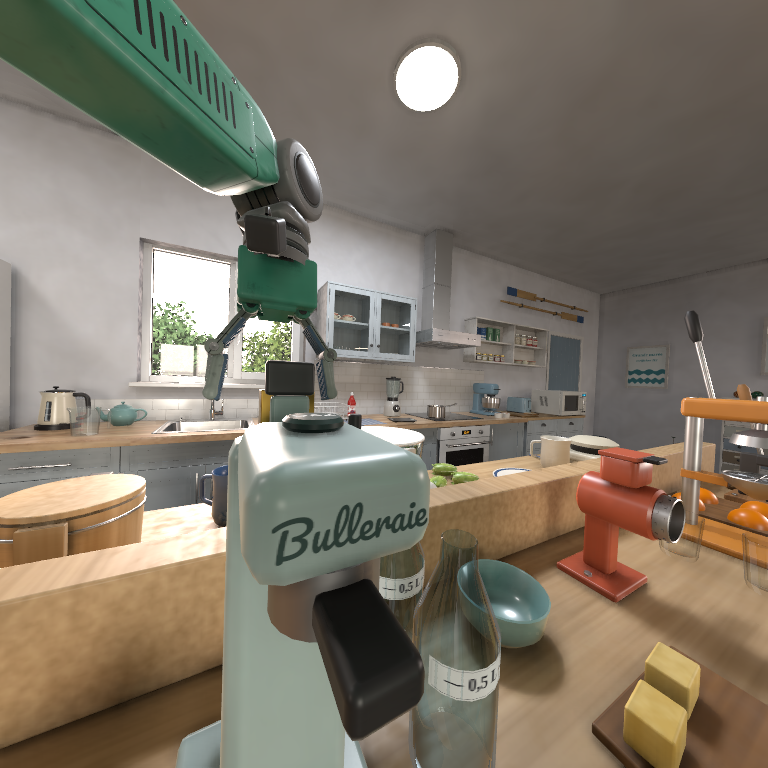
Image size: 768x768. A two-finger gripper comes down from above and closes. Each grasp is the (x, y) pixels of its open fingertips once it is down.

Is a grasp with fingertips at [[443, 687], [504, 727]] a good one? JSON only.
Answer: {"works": false, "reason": "finger_hits_object"}

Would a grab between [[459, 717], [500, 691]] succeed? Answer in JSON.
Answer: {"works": false, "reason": "finger_hits_object"}

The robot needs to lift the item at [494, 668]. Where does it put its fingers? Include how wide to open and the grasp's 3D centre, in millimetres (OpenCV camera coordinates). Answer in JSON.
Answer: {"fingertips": [[420, 700], [512, 696]], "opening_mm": 78, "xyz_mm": [70, 263, 237]}

